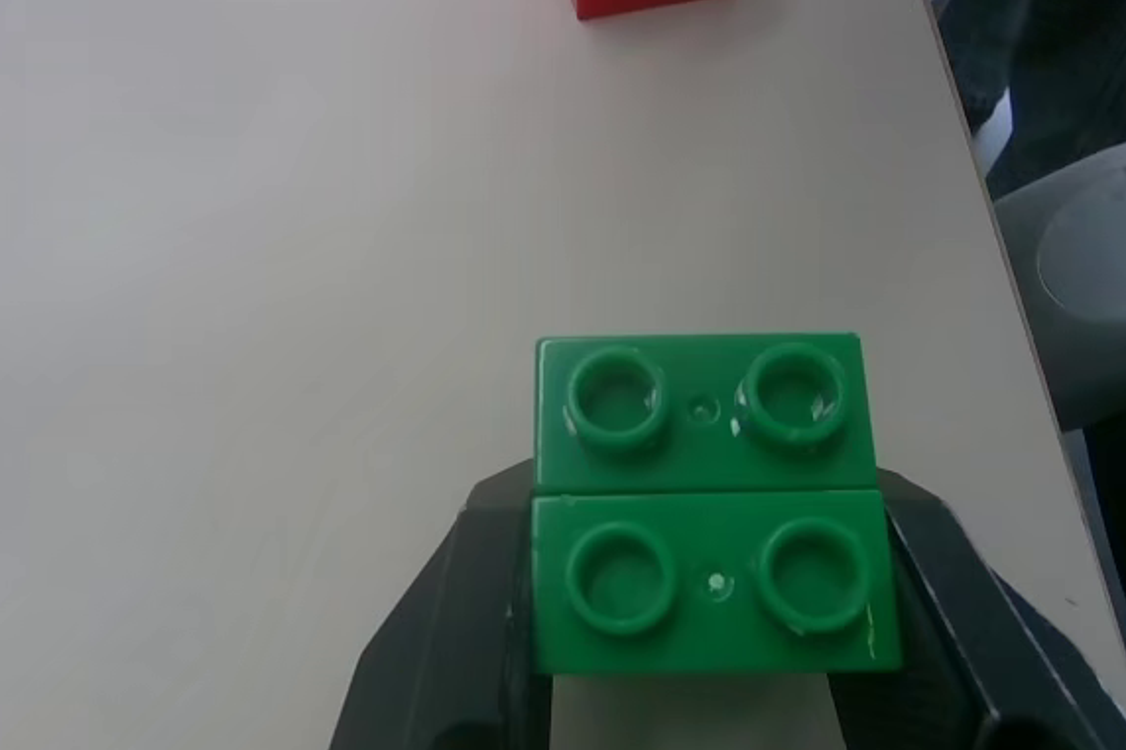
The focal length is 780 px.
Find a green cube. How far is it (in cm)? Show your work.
Pixel: (656, 583)
Edges: (534, 586), (891, 580)
Size in pixels = √((891 − 534)² + (586 − 580)²) = 357 px
Actual size ≈ 3.3 cm
Distance = focal length × actual size ÷ size in pixels = 780 × 3.3 ÷ 357 = 7.2 cm
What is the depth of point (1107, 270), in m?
0.278
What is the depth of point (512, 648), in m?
0.065
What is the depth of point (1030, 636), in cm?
6.5
